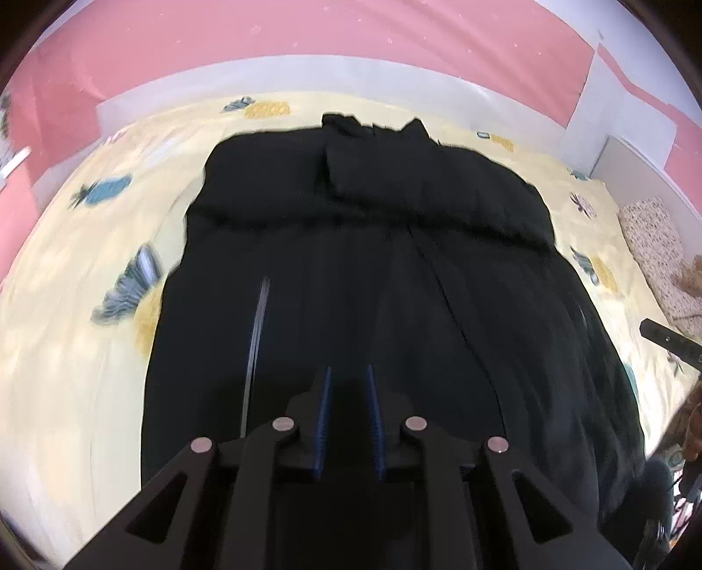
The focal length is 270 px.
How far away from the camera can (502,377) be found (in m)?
0.156

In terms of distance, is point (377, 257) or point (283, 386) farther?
point (377, 257)

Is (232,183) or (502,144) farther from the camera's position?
(502,144)

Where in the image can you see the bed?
(66, 333)

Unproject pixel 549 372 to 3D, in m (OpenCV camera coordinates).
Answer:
(0.159, 0.056, 0.163)

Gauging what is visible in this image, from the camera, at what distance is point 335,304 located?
0.192 meters

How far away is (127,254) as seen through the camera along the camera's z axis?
22.9 cm

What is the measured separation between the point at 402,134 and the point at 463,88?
1.522 feet

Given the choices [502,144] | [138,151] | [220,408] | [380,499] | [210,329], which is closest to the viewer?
[380,499]

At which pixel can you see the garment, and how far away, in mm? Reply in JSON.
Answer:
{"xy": [373, 246], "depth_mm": 237}

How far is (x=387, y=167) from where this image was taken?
0.883 feet

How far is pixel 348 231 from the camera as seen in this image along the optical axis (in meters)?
0.247

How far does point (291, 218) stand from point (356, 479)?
0.223 metres

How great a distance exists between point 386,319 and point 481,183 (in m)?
0.235

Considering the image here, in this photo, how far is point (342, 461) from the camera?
0.425ft

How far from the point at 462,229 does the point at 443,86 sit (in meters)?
0.644

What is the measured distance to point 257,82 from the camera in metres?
0.522

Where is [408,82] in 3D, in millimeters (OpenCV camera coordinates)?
(175, -622, 569)

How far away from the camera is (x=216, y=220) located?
0.779 ft
